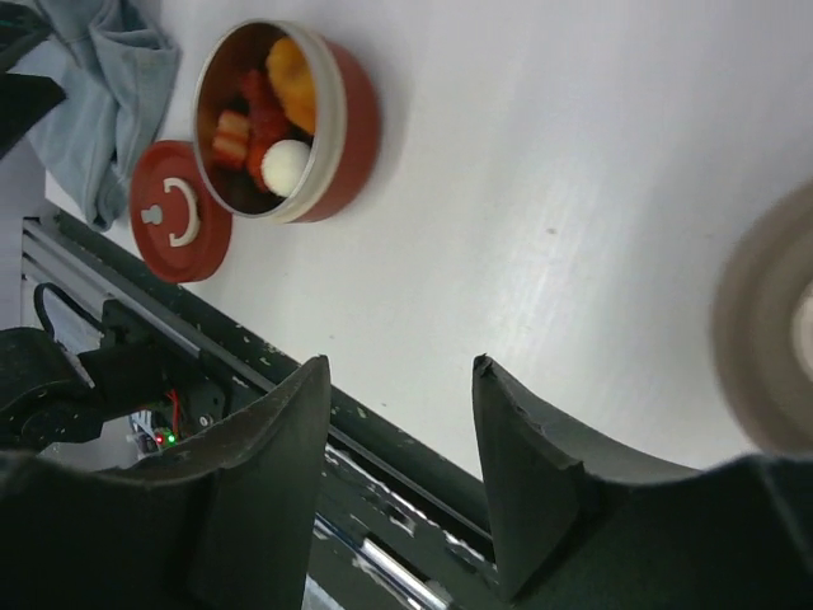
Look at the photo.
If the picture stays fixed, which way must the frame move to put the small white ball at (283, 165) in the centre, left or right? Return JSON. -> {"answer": "left"}
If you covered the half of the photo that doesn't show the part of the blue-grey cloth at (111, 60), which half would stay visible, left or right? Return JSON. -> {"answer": "left"}
